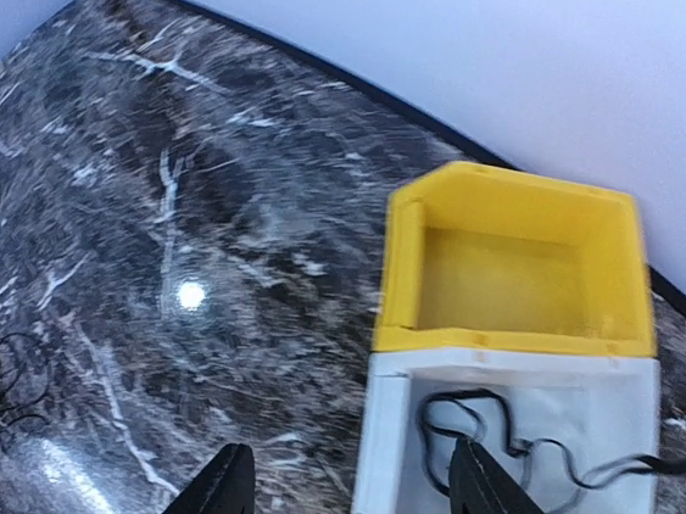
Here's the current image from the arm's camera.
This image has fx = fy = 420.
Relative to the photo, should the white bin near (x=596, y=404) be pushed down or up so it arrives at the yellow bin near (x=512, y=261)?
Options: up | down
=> up
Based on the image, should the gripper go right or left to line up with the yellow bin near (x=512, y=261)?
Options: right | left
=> right
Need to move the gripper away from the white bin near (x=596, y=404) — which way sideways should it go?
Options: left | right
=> left
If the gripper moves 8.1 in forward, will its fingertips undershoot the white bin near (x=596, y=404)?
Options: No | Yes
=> No
